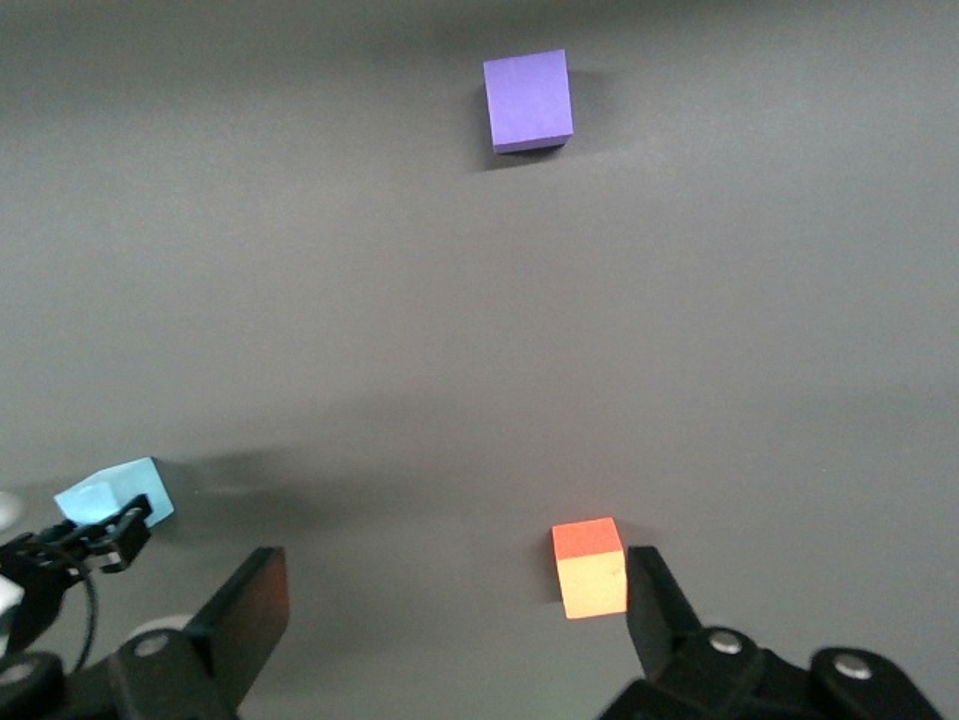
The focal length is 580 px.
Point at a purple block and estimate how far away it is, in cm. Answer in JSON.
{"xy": [528, 86], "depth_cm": 43.1}
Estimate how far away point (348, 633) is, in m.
0.61
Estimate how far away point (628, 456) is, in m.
0.55
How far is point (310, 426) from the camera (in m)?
0.56
